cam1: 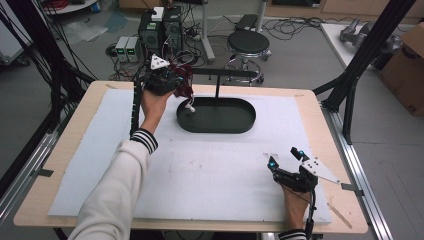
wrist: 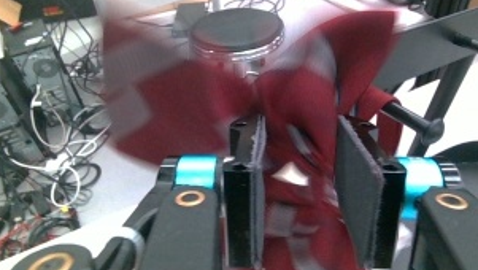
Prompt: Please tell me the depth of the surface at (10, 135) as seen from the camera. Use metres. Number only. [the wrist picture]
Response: 1.23

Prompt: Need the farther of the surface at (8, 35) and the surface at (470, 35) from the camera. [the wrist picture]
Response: surface at (8, 35)

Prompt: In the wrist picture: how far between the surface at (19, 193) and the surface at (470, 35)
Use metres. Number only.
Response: 1.38

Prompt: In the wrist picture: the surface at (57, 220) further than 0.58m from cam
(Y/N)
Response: Y

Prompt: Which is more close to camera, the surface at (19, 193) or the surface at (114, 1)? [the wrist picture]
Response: surface at (19, 193)

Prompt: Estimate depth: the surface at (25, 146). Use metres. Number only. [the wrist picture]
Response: 1.28

